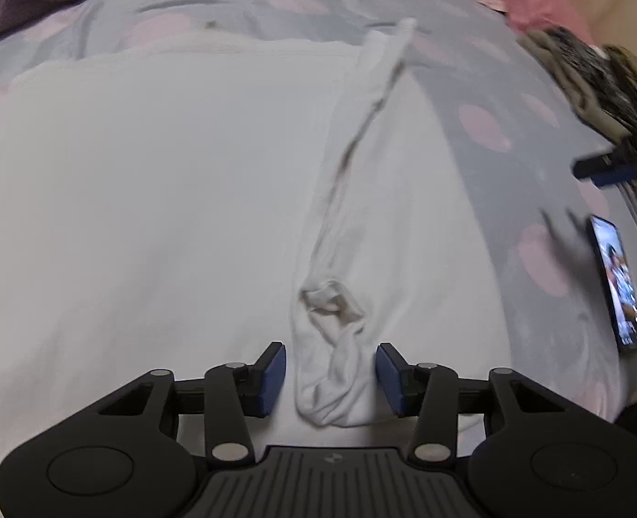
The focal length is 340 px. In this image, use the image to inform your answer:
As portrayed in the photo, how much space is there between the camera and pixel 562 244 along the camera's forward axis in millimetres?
257

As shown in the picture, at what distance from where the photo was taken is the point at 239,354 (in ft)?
0.504

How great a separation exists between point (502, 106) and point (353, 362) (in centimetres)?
36.5

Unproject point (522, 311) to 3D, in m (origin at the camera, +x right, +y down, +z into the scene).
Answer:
(0.143, 0.036, 0.209)

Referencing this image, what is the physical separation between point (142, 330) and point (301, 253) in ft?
0.298

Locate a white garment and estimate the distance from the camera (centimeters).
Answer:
(146, 201), 17.4 centimeters

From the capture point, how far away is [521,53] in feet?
1.689

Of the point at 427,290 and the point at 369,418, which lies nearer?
the point at 369,418

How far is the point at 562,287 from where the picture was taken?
23.3 centimetres

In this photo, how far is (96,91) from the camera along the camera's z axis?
0.200 metres

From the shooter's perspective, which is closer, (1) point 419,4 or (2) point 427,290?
(2) point 427,290

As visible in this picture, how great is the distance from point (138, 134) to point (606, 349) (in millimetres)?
410

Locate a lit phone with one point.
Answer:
[617, 280]

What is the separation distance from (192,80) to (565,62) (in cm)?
67.8

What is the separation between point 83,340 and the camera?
0.445ft

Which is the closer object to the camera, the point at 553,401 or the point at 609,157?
the point at 553,401

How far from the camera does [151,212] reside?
172mm

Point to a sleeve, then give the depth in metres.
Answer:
(354, 220), 0.199 metres

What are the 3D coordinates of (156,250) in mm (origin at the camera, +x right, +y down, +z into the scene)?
(-84, -5, 164)

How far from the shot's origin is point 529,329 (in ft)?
0.669
